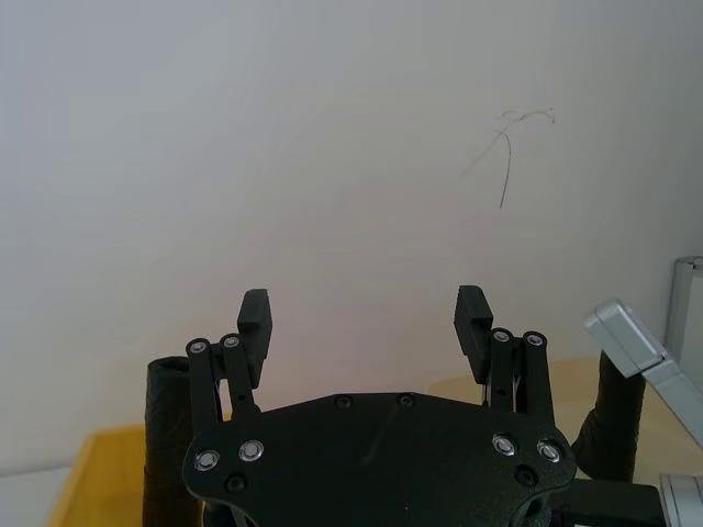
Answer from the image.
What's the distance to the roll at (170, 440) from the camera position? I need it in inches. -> approx. 13.4 inches
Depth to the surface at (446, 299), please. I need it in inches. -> approx. 25.2 inches
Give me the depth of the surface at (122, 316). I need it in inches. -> approx. 18.4 inches
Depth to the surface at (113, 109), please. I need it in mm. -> approx. 439 millimeters
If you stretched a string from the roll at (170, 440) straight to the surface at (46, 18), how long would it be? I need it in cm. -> approx. 40.8 centimeters
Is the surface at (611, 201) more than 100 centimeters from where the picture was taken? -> no
